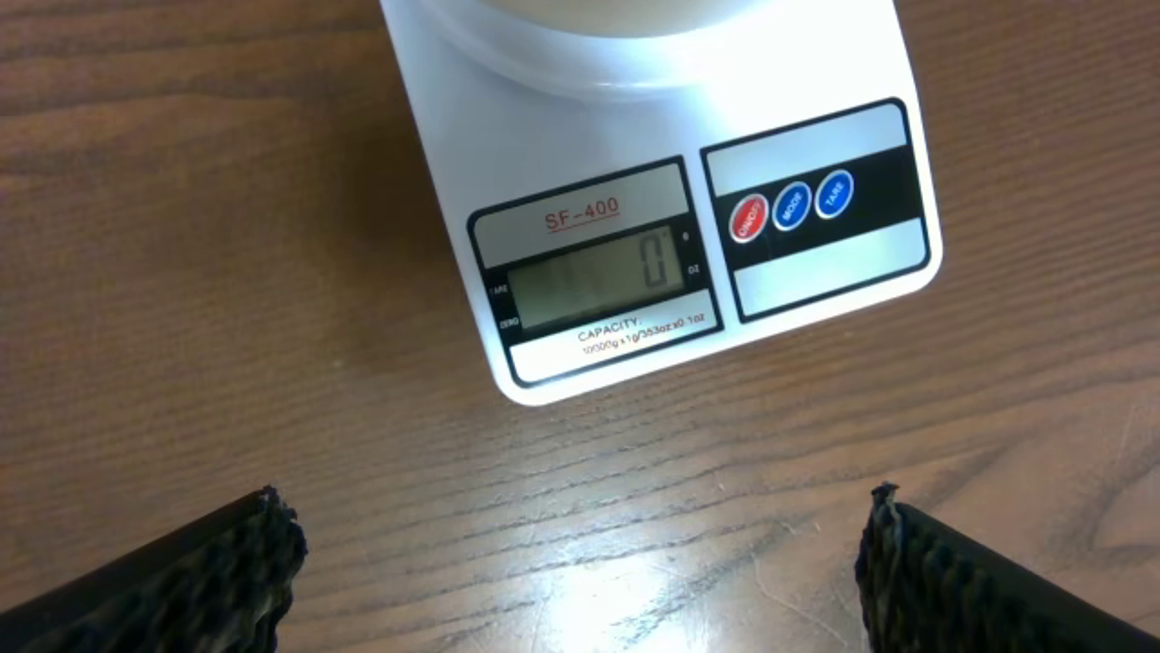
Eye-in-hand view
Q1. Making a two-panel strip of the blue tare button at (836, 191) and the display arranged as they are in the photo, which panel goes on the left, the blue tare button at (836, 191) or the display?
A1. The display.

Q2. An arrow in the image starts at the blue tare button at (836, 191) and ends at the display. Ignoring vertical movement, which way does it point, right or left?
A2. Left.

